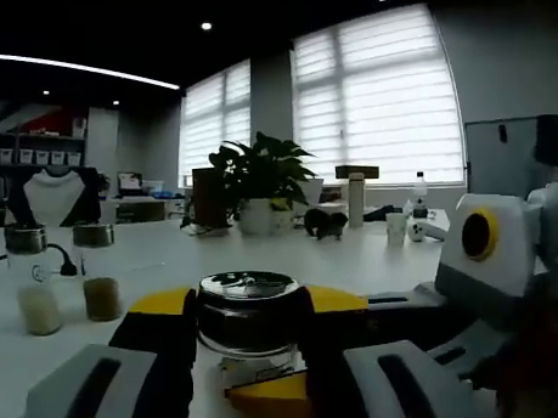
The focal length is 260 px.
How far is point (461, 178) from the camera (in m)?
1.56
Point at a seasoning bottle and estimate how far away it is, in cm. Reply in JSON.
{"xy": [94, 239], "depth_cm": 24.9}
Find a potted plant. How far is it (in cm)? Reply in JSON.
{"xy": [264, 173], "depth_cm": 88.6}
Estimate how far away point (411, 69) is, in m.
1.84
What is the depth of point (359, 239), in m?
0.74
